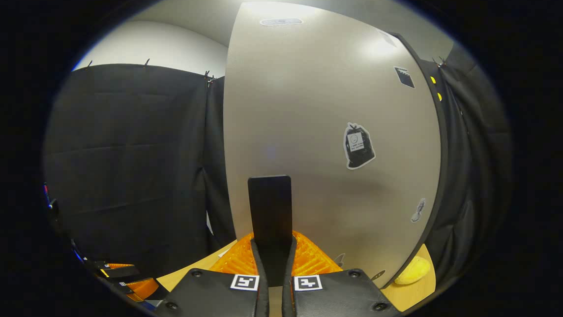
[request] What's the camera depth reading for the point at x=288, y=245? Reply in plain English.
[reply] 0.10 metres or so.
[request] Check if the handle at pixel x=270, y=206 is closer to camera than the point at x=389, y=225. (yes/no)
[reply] yes
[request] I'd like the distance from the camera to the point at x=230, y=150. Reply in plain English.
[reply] Around 0.15 metres.
